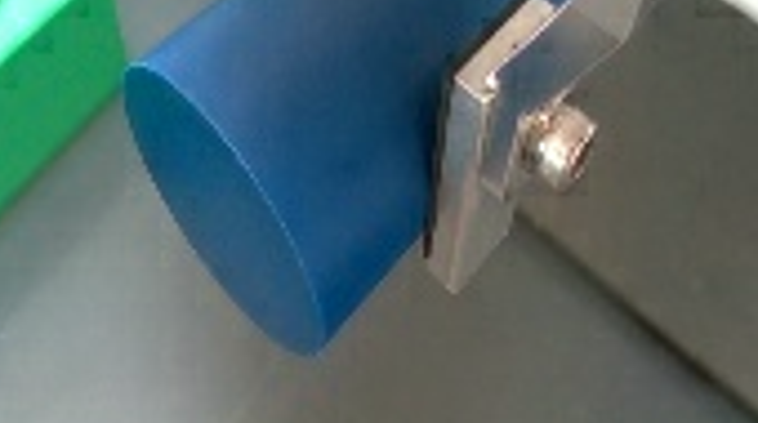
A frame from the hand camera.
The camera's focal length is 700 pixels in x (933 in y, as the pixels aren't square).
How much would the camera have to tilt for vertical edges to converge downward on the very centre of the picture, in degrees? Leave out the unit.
38

